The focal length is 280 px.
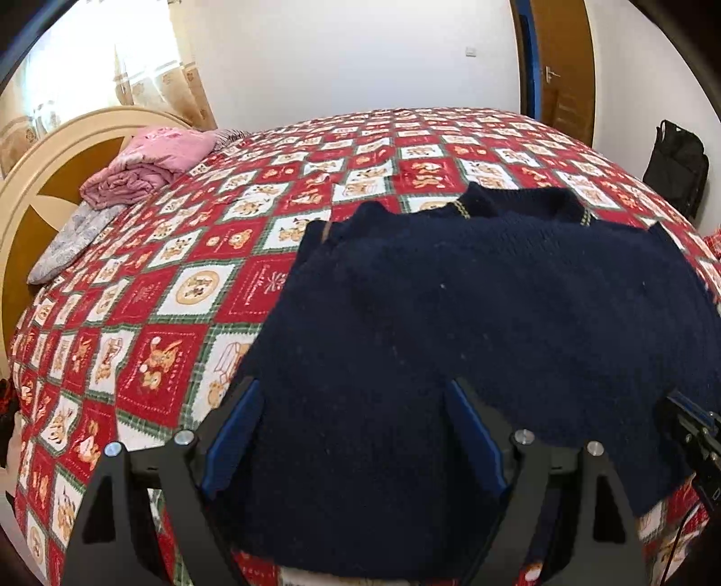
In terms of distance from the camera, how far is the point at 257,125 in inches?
61.95

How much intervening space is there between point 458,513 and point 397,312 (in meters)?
0.10

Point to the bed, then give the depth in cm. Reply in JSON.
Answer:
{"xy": [189, 288], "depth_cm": 24.4}

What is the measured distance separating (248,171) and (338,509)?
61.8 cm

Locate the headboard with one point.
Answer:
(40, 180)

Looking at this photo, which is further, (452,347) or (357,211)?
(357,211)

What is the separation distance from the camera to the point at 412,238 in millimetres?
188

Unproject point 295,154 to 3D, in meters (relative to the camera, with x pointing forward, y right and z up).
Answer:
(0.548, -0.127, 0.346)

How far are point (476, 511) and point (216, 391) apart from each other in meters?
0.17

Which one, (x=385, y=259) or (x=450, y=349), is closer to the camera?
(x=450, y=349)

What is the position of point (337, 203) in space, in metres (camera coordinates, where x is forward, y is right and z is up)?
(0.324, -0.018, 0.129)

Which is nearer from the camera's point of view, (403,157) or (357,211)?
(357,211)

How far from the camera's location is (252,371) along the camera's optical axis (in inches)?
5.07

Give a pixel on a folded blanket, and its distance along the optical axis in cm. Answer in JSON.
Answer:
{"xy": [149, 166], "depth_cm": 67.3}

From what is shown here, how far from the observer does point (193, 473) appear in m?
0.06

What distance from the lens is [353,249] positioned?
0.18 m

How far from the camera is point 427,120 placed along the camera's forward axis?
68.5 centimetres

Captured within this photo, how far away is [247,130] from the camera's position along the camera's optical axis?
5.176 ft

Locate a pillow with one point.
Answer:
(72,238)

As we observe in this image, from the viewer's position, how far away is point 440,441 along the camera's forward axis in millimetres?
98

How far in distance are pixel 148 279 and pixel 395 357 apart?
31.8 cm
